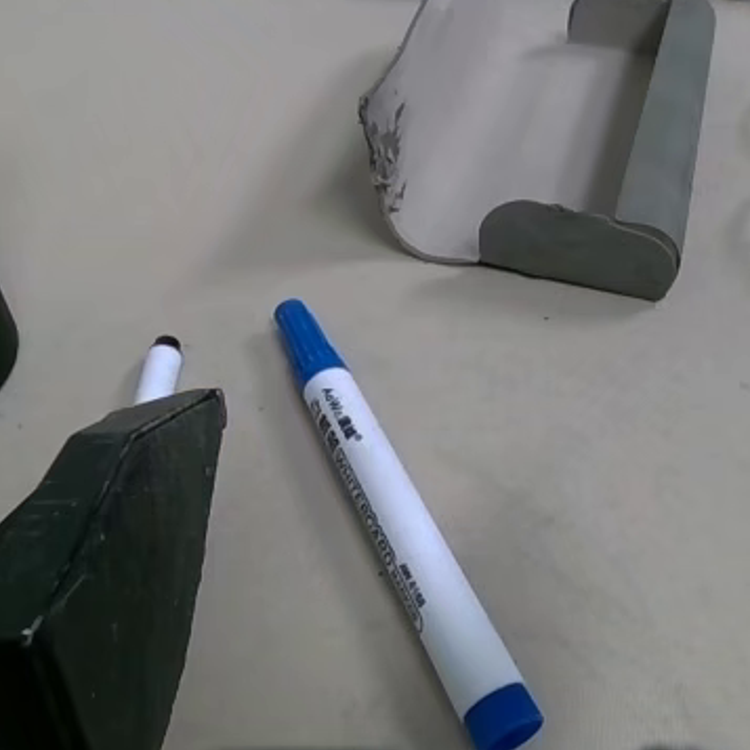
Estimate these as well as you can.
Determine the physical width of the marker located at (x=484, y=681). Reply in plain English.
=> About 11 millimetres.
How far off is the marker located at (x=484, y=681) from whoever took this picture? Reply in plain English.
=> 127 millimetres or so.
